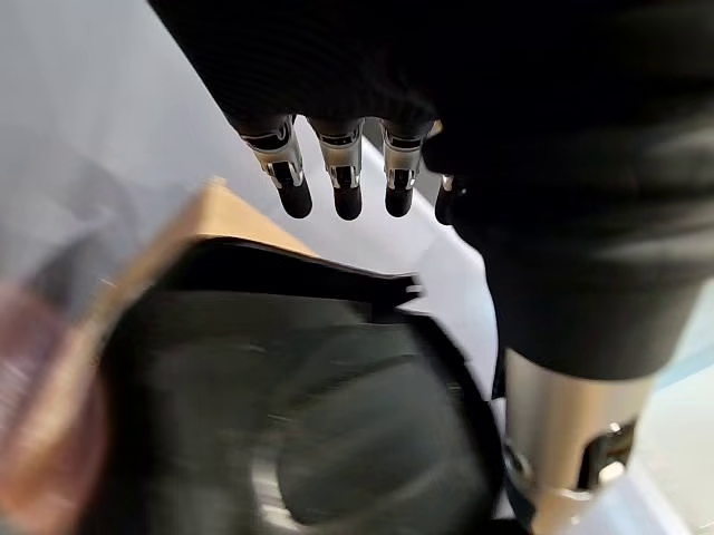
From where the camera stands, is the surface at 223,292 or the surface at 527,461 closer? Answer: surface at 527,461
Is the camera more than 100 mm away from the surface at 17,466? Answer: yes
please estimate depth for the surface at 239,436
[mm] Just the number. Answer: 118
does the surface at 488,503 sit closer to the lens than the surface at 183,40 does Answer: no
I want to know how far the surface at 349,408 is from the camera. [mm] Just the number. Answer: 144
How far is the surface at 17,466 from the surface at 527,461 (mm)? Just the number. Answer: 190
